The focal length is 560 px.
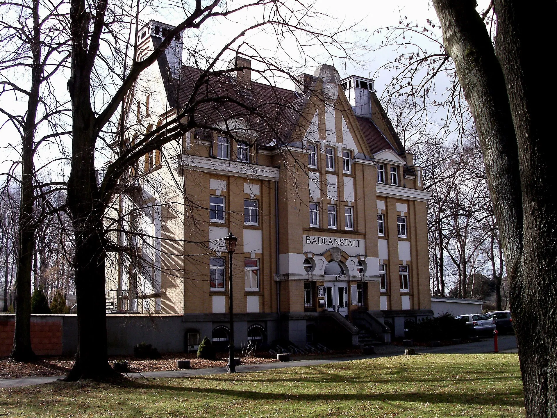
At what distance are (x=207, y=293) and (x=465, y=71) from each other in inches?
931

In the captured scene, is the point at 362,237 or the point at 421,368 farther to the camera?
the point at 362,237

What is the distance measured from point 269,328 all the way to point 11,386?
17160mm

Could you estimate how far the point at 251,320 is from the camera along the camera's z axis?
30.0 m

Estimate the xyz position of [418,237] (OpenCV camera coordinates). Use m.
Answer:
(9.73, 1.98, 39.28)

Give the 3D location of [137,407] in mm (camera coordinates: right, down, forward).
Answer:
(-2694, 3794, 10785)

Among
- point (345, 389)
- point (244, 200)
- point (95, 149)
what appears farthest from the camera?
point (244, 200)

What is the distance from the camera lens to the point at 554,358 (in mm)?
5332

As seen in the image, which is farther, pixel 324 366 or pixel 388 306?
pixel 388 306

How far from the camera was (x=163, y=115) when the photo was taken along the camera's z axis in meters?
26.0

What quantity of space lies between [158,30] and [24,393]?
33.0 ft

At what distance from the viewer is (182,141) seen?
2227cm

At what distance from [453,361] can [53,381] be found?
480 inches

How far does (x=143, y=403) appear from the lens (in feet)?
36.5

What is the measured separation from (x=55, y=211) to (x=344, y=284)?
71.9 ft

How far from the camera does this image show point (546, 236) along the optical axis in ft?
17.9

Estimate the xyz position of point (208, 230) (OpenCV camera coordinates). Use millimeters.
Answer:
(-3618, 1108, 28983)

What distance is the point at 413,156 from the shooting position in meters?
43.9

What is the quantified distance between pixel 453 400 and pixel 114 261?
11216 mm

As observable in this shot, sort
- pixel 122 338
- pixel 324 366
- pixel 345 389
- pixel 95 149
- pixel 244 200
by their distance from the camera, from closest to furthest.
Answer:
pixel 345 389 < pixel 95 149 < pixel 324 366 < pixel 122 338 < pixel 244 200

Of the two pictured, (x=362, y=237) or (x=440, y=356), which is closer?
(x=440, y=356)

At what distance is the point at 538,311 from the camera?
5459 mm

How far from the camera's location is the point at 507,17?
19.3 ft
